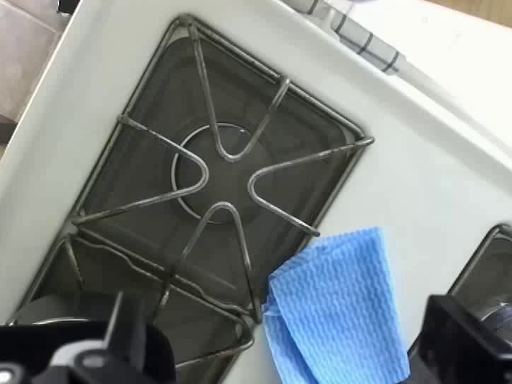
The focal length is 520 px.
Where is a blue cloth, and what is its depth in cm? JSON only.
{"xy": [330, 316], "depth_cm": 53.6}
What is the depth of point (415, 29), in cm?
140.2
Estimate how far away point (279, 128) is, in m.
0.495
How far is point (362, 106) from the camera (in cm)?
49.6
